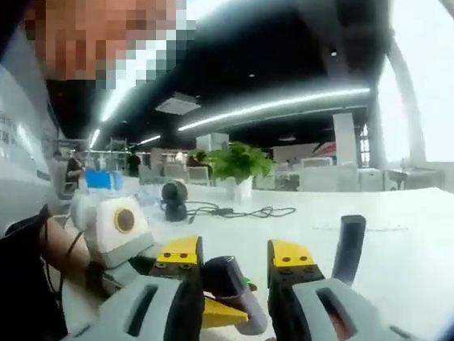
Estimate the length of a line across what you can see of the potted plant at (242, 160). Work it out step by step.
Real span ~ 23.9 cm
Opposite edges: (224, 179), (255, 148)
Apparent span = sqrt((255 - 224)**2 + (179 - 148)**2) = 44 px
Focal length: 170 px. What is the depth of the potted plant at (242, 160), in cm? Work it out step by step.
Depth = focal length * real span / apparent span = 170 * 23.9 / 44 = 92.3 cm
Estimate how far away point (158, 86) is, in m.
3.036
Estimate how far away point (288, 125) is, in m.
4.981
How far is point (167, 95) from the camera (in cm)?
344.2
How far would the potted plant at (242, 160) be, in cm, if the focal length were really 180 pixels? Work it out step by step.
Depth = focal length * real span / apparent span = 180 * 23.9 / 44 = 97.8 cm
